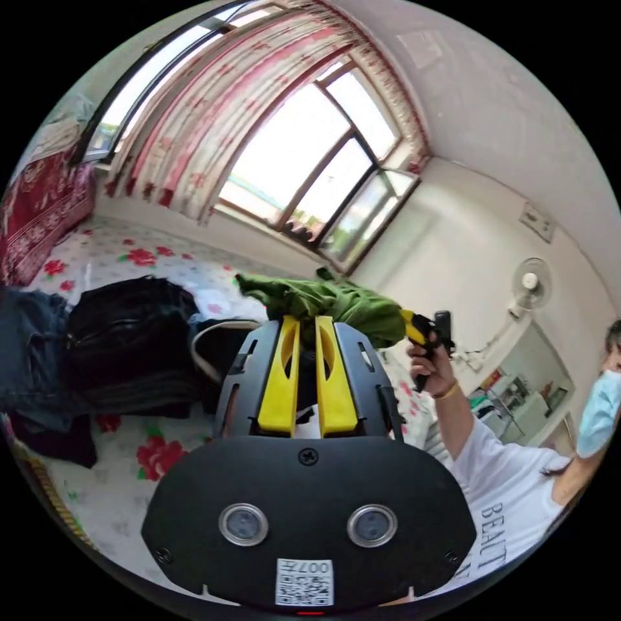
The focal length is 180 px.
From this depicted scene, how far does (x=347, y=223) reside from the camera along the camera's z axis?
191.7 cm

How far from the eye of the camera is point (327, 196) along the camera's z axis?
1.693m

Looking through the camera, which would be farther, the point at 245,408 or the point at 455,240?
the point at 455,240

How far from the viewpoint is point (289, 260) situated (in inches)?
68.41

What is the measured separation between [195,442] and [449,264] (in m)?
2.170

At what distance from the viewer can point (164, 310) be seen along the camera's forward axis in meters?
0.282

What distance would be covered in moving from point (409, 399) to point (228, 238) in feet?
6.613

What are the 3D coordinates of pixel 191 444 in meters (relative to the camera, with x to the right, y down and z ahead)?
(-0.314, 0.331, 0.337)

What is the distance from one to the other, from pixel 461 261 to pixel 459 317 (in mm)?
554

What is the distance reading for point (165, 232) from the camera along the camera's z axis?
3.202ft

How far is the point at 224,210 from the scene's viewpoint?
1158 mm

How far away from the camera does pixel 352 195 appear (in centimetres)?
177.8

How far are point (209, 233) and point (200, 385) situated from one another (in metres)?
1.305

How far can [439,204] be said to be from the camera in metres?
1.484

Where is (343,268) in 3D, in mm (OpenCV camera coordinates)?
(330, -492, 1844)

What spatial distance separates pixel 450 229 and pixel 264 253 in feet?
6.213

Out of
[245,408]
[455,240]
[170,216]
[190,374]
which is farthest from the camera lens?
[455,240]

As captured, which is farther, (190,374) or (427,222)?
(427,222)

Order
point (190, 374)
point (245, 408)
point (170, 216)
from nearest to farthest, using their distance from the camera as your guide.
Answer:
1. point (245, 408)
2. point (190, 374)
3. point (170, 216)

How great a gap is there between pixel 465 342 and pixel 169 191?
269.4 centimetres

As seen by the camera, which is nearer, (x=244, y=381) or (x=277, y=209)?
(x=244, y=381)

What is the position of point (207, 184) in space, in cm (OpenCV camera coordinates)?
(-71.7, -89.5, 92.6)

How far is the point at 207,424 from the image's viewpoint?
41.0 cm
